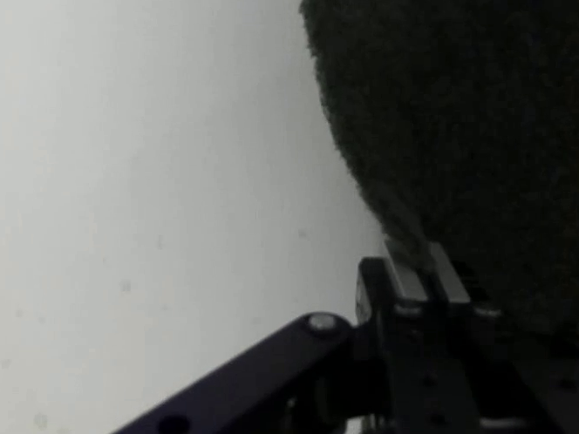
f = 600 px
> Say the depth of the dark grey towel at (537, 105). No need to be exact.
I'd estimate 17 cm.
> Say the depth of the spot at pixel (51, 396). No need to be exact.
I'd estimate 22 cm.
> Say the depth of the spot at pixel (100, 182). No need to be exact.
I'd estimate 21 cm.
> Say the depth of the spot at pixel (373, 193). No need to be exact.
I'd estimate 17 cm.
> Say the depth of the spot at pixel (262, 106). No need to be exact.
I'd estimate 20 cm.
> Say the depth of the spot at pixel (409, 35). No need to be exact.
I'd estimate 17 cm.
